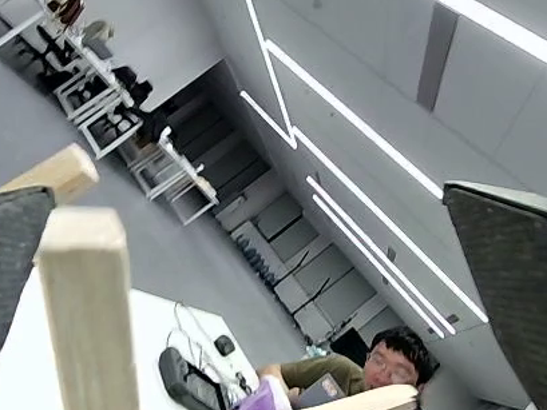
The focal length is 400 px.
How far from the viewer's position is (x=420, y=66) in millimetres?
2742

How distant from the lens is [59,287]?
0.307 feet

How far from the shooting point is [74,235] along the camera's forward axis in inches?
3.66

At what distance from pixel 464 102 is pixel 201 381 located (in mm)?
2518

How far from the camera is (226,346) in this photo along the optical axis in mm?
1026

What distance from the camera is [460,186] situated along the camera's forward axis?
0.096 m

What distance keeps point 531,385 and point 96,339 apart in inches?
3.91

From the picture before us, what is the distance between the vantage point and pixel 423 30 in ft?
8.283

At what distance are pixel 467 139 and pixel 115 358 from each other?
3.097 meters

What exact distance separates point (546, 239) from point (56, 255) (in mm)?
97

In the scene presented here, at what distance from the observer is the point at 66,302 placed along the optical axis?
0.097m

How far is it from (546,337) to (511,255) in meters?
0.015

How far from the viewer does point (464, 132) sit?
9.228ft

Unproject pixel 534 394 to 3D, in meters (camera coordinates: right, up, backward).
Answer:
(0.050, -0.036, -0.081)

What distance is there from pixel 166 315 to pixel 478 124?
2.510 m

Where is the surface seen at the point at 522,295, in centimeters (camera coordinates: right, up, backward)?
(4.8, -1.7, -8.0)

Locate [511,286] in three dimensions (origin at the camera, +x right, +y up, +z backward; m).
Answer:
(0.048, -0.016, -0.083)

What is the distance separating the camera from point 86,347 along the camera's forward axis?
4.26 inches
